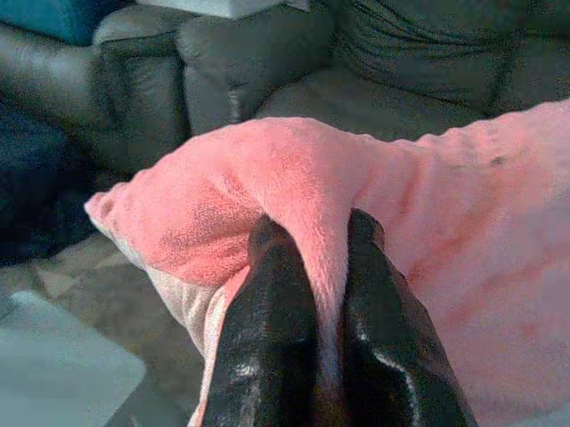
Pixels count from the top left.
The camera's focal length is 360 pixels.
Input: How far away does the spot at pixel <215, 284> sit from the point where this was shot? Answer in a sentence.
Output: Seen from the camera, the spot at pixel <215, 284> lies at a depth of 11.1 cm.
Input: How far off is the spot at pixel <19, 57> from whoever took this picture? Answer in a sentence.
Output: The camera sees the spot at pixel <19, 57> at a depth of 98.5 cm.
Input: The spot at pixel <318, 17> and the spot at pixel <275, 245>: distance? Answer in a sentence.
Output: The spot at pixel <318, 17> and the spot at pixel <275, 245> are 111.3 cm apart.
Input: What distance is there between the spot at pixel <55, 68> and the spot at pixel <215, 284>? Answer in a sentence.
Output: In the real scene, the spot at pixel <55, 68> and the spot at pixel <215, 284> are separated by 110.7 cm, point to point.
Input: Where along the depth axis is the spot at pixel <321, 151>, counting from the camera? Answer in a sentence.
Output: Relative to the camera, the spot at pixel <321, 151> sits at a depth of 9.2 cm.
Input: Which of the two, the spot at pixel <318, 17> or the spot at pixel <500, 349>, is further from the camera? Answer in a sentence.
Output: Between the spot at pixel <318, 17> and the spot at pixel <500, 349>, the more distant from the lens is the spot at pixel <318, 17>.
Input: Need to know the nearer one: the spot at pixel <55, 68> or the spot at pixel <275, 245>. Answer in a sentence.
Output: From the camera's viewpoint, the closer of the spot at pixel <55, 68> and the spot at pixel <275, 245> is the spot at pixel <275, 245>.
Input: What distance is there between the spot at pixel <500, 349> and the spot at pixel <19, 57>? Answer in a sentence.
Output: Taking depth into account, the spot at pixel <500, 349> and the spot at pixel <19, 57> are 127.8 cm apart.
